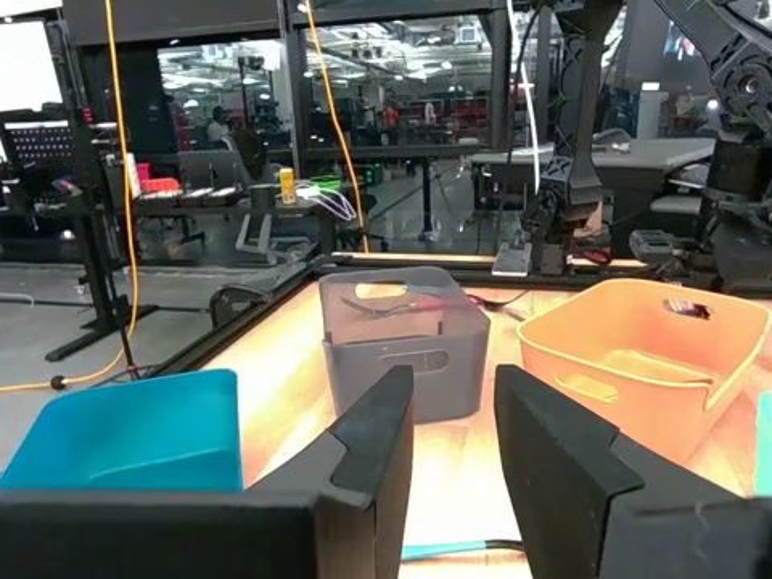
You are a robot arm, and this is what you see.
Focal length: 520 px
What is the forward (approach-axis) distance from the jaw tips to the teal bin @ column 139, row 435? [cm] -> 23.3 cm
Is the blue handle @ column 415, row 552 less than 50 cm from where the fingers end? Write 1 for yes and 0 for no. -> 1
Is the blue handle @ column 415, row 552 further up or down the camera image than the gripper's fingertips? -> down
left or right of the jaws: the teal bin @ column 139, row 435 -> left
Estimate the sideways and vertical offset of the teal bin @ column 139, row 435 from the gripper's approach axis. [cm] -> left 21.0 cm, down 17.7 cm
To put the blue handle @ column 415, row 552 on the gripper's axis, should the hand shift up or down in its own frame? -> down
